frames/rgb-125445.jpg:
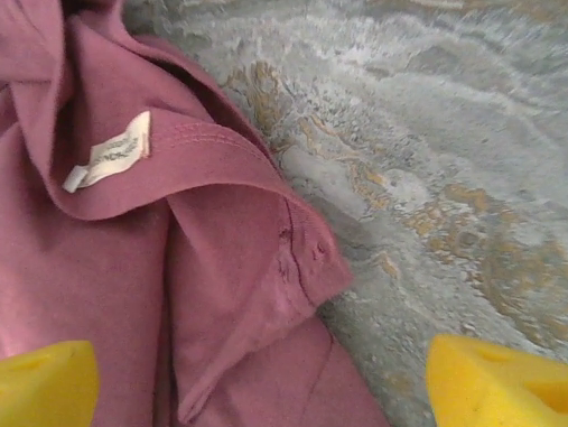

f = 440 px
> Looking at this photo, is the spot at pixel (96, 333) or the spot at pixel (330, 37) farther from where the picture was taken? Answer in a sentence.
That would be the spot at pixel (330, 37).
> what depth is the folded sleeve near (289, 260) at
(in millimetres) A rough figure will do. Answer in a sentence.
The depth is 135 mm.
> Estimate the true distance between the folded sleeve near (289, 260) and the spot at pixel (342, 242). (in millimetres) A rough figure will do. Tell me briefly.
Somewhere around 33 mm.
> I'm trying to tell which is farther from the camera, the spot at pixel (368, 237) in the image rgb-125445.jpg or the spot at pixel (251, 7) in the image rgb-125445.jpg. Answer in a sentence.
I think the spot at pixel (251, 7) in the image rgb-125445.jpg.
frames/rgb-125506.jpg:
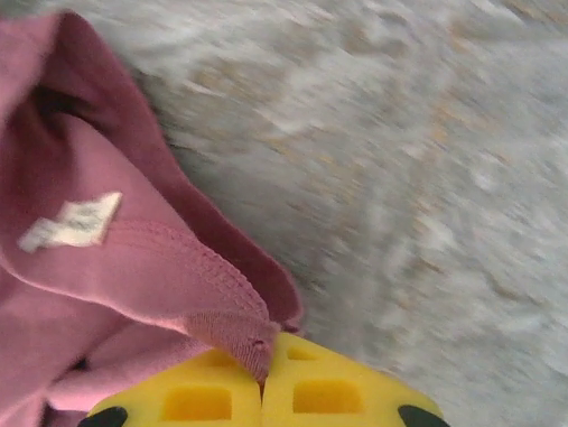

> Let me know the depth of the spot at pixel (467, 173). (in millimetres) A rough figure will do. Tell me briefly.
Depth: 159 mm.
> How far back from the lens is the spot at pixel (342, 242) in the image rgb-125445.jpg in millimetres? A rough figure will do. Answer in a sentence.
That's 161 mm.
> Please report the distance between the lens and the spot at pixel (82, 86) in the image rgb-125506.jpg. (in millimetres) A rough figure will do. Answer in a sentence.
That's 183 mm.
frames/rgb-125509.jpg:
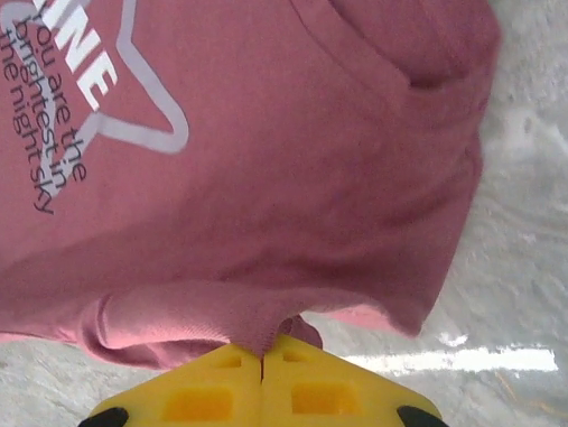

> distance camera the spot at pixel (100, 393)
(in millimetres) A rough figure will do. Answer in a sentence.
I'd say 316 mm.
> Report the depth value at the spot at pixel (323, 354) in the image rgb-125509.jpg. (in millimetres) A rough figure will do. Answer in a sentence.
I'd say 83 mm.
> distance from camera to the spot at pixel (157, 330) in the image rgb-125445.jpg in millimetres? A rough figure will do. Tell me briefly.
About 154 mm from the camera.
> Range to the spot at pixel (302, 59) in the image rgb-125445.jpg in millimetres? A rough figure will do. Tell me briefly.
Close to 174 mm.
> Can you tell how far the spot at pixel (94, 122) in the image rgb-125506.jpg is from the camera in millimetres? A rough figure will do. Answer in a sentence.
The spot at pixel (94, 122) in the image rgb-125506.jpg sits about 183 mm away.
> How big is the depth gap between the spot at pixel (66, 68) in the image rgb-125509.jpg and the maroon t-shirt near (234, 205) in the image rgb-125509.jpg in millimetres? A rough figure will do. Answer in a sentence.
That's about 40 mm.
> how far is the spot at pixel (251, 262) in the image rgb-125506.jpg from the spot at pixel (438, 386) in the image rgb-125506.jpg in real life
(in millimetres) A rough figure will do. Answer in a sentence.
It comes to 83 mm.
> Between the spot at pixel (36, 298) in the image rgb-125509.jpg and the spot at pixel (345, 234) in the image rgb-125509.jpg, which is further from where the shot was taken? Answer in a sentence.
The more distant is the spot at pixel (36, 298) in the image rgb-125509.jpg.
